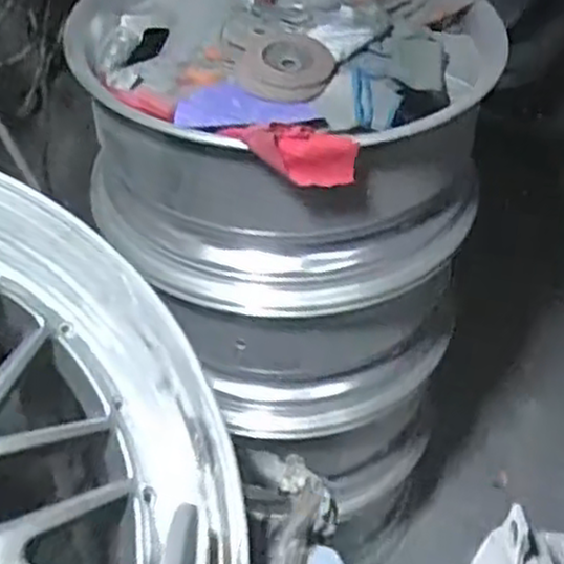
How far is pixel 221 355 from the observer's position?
98.0cm

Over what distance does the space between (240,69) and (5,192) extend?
33.4 centimetres

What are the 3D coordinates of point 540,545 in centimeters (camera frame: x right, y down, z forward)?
(14.5, 14.7, 47.1)

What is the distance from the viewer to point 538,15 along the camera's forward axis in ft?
5.189

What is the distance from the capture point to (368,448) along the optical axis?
121.9 cm

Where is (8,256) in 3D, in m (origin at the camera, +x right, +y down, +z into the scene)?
(-0.193, -0.019, 0.592)

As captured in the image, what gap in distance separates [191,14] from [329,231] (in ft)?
1.077

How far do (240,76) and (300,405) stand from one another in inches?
16.58

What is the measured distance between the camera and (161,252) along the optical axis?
36.06 inches

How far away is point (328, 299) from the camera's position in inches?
35.73

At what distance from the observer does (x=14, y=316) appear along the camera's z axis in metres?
0.579

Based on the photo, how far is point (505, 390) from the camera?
1.507 meters

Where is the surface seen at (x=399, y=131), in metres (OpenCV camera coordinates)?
(0.114, -0.146, 0.786)

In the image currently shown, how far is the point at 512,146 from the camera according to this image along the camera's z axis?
1.810 m

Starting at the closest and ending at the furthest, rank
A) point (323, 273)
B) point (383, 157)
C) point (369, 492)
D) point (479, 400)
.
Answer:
1. point (383, 157)
2. point (323, 273)
3. point (369, 492)
4. point (479, 400)

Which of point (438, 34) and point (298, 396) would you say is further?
point (298, 396)

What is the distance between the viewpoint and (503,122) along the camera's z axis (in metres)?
1.786

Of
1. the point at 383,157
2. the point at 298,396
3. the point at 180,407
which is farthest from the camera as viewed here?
the point at 298,396

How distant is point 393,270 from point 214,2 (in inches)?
15.51

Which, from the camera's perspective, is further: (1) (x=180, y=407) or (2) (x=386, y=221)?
(2) (x=386, y=221)

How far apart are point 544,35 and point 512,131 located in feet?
0.781

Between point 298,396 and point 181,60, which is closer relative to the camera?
point 181,60

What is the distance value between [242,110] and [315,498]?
368mm
